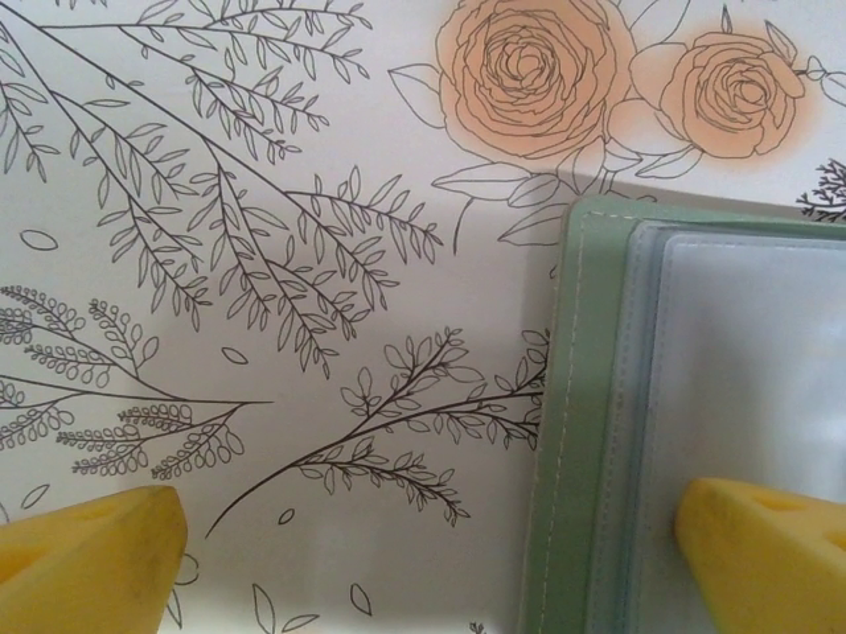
<question>Quick one: fingertip distance to the dull-green card holder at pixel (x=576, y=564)?</question>
<answer>Around 3.0 cm</answer>
